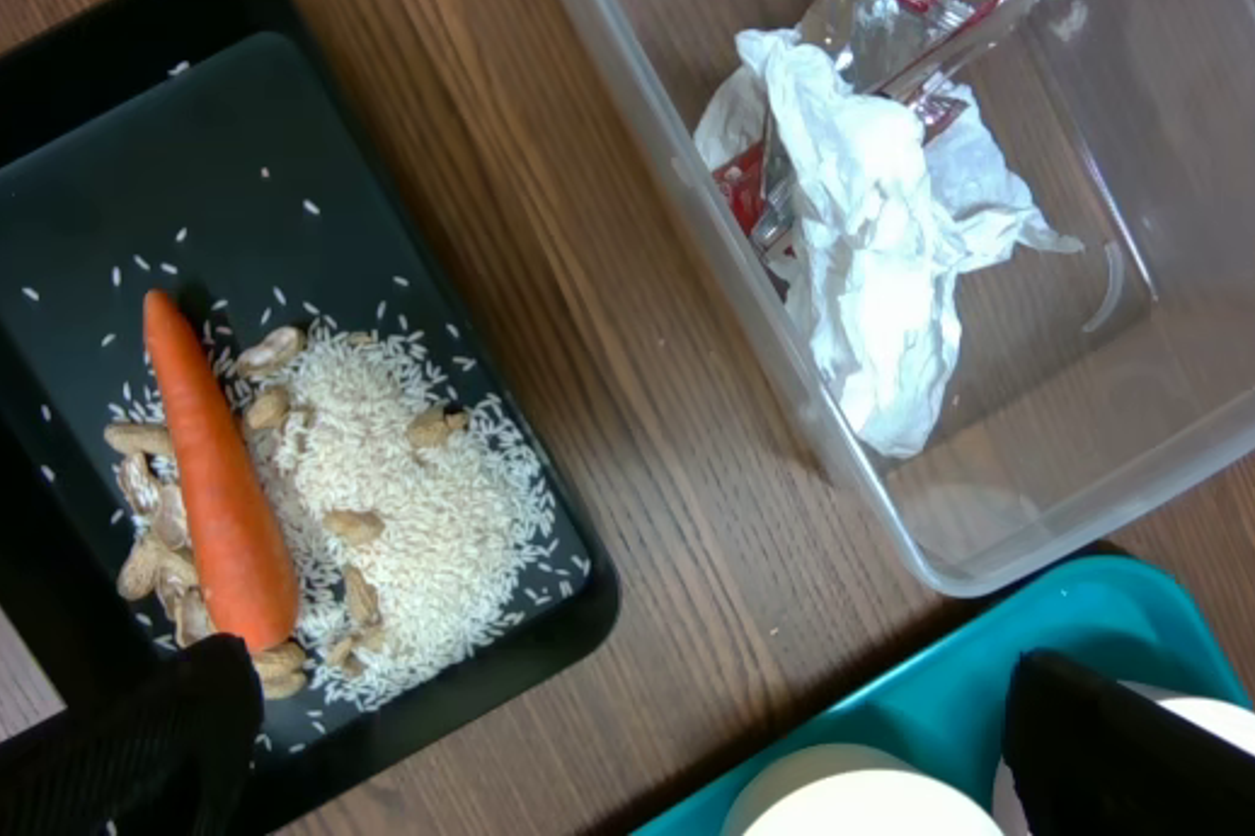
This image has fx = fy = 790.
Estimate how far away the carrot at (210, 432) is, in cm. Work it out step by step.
Real size ≈ 12.5 cm
Endpoints: (181, 313), (265, 647)
Size in pixels = √((265 − 181)² + (647 − 313)²) = 344 px
Distance = focal length × real size / size in pixels = 790 × 12.5 / 344 = 28.7 cm
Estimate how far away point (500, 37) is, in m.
0.30
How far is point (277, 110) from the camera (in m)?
0.29
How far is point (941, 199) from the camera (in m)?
0.30
